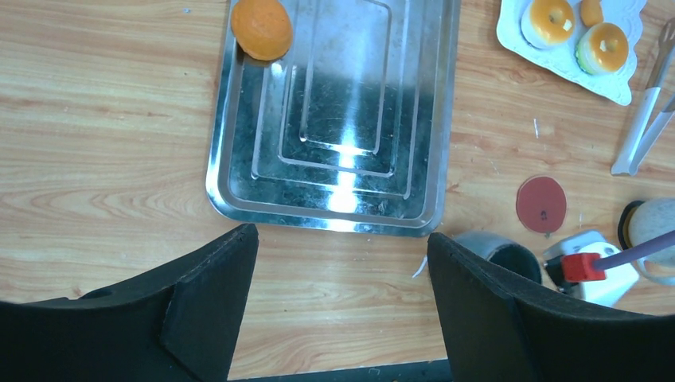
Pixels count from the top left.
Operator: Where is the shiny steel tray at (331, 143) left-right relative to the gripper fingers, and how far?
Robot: Left 0.016 meters.
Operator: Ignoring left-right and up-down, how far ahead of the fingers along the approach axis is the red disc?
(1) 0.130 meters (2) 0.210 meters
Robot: (2) 0.210 meters
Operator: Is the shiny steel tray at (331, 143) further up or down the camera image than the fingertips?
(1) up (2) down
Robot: (1) up
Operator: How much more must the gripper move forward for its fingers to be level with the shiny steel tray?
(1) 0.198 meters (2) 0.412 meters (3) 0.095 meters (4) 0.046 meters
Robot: (1) 0.198 meters
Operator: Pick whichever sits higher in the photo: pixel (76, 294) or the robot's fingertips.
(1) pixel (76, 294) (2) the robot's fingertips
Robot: (2) the robot's fingertips
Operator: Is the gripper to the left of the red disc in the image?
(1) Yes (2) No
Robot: (1) Yes
